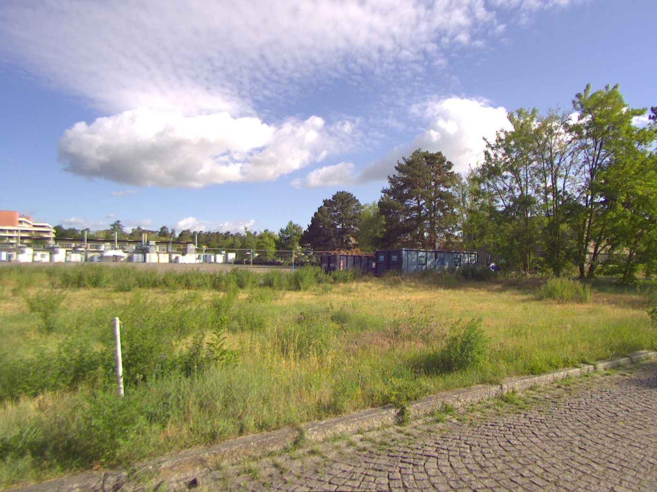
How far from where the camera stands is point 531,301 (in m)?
12.7

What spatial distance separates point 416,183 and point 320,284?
51071mm

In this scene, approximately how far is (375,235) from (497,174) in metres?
40.8

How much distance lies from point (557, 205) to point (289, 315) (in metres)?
15.8

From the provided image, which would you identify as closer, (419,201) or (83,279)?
(83,279)

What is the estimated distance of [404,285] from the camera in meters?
17.5

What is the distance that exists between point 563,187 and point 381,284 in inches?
543

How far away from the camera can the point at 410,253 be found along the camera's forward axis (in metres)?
23.3

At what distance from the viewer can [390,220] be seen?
2443 inches

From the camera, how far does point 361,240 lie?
78203 millimetres

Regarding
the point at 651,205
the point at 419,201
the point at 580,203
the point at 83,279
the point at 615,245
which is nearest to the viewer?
the point at 83,279

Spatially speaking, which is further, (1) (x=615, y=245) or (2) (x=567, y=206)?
(1) (x=615, y=245)

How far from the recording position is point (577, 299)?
13.4 meters

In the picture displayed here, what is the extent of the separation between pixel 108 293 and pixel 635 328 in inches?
556

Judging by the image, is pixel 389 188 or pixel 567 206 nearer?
pixel 567 206

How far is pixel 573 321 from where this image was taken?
27.3 feet

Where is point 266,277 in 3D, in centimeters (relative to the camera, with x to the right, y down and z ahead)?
(-261, 131, 1723)

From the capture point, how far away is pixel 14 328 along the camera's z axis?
7223 millimetres

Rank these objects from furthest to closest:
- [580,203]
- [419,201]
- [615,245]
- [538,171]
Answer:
[419,201] → [538,171] → [615,245] → [580,203]

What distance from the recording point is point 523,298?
14.1 meters

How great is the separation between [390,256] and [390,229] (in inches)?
1482

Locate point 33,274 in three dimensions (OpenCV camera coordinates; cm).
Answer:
(-1201, 111, 1697)

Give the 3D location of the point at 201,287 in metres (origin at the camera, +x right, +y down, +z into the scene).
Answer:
(-3.99, 1.27, 12.92)
